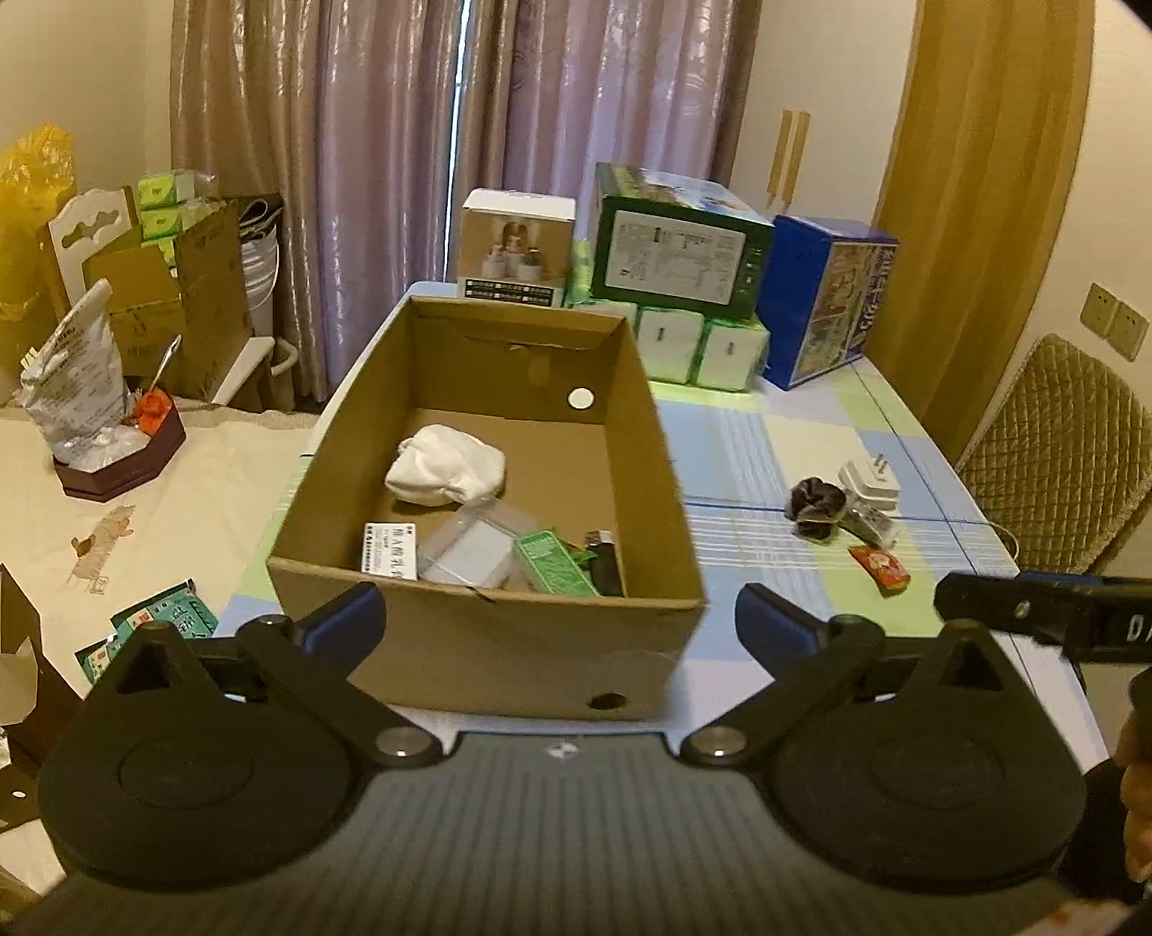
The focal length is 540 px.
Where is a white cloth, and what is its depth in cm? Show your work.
Position in the image: (441, 466)
Opposite edges: (399, 453), (497, 490)
Size in the image = sqrt((497 - 399)^2 + (490 - 453)^2) = 105 px
Physical size ≈ 8.7 cm
Distance from the camera = focal length * physical size / size in the image = 540 * 8.7 / 105 = 44.7 cm
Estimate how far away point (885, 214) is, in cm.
73.1
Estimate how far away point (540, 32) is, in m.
1.159
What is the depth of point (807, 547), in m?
0.471
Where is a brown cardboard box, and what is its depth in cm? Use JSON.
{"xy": [494, 371], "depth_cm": 53.4}
